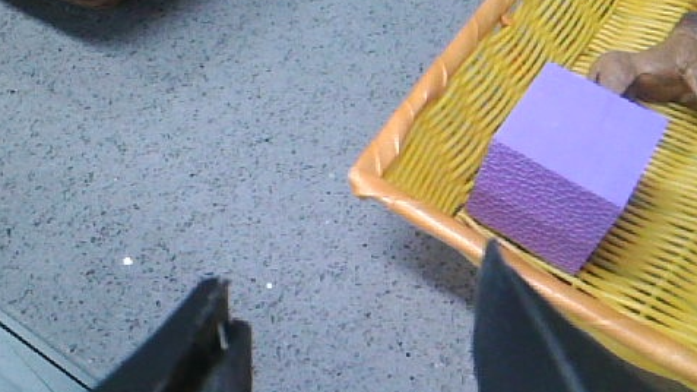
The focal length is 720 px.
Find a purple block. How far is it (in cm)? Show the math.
Location: (570, 152)
Edge pixels: (519, 244), (604, 89)
Size in the image = √((604 − 519)² + (244 − 89)²) = 177 px
True size ≈ 8.1 cm
Distance = focal length × true size / size in the image = 720 × 8.1 / 177 = 32.9 cm
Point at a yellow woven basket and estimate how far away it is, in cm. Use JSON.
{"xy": [696, 290], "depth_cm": 33.8}
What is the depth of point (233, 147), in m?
0.408
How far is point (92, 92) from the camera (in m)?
0.435
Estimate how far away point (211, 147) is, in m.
0.408
